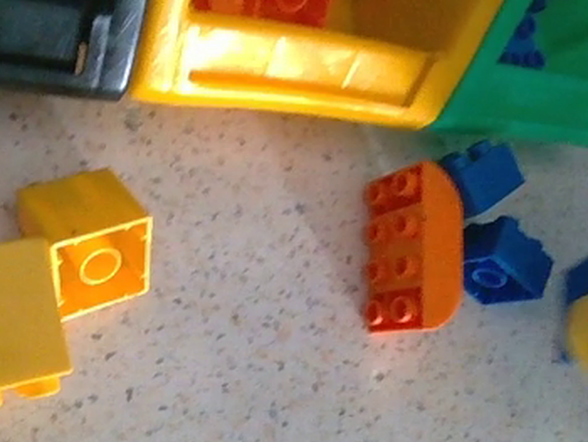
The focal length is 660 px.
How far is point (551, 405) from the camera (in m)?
0.304
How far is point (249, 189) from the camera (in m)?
0.246
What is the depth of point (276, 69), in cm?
20.9
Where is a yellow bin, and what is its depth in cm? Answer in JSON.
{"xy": [410, 17], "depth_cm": 24.1}
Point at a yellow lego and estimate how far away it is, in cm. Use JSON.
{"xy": [96, 227], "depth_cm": 18.7}
